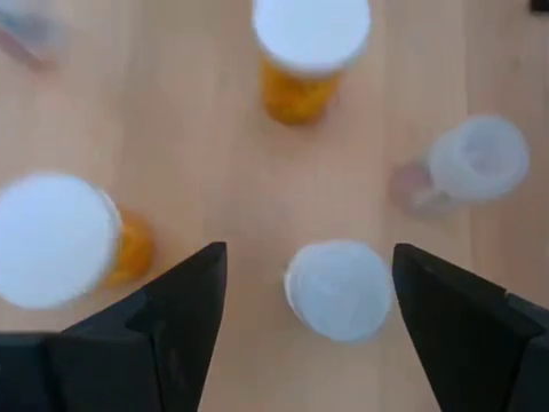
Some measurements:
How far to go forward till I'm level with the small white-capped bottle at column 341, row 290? Around 0.008 m.
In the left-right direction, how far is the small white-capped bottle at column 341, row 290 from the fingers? 0.011 m to the right.
